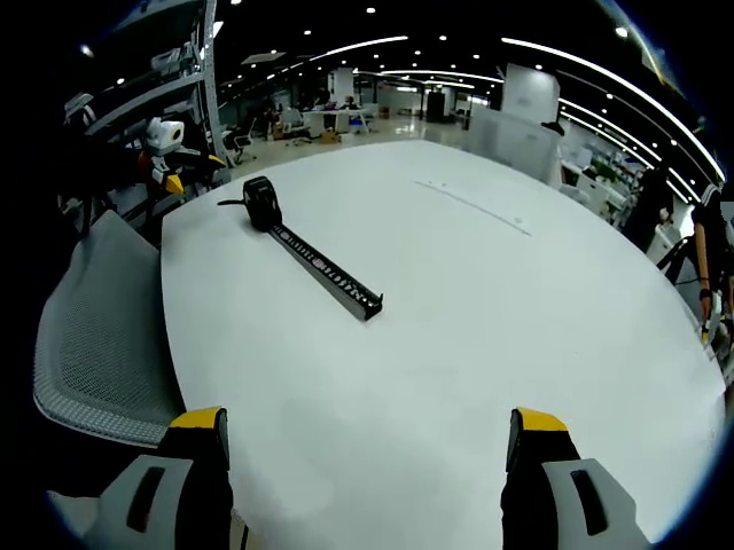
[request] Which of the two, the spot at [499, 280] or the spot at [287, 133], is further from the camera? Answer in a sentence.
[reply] Comparing the spot at [287, 133] and the spot at [499, 280], the more distant object is the spot at [287, 133].
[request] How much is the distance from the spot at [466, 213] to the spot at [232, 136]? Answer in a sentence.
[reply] The spot at [466, 213] and the spot at [232, 136] sit about 492.1 cm from each other.
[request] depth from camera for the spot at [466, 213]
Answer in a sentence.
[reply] The range from the camera to the spot at [466, 213] is 40.0 cm.
